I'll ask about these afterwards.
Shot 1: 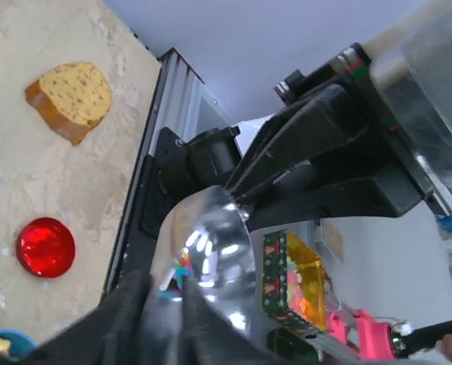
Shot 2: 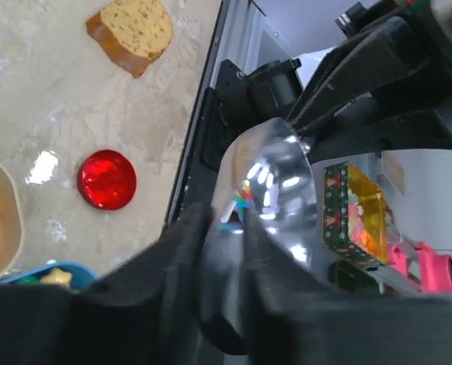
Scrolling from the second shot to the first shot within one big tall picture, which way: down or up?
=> up
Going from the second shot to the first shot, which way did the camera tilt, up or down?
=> up
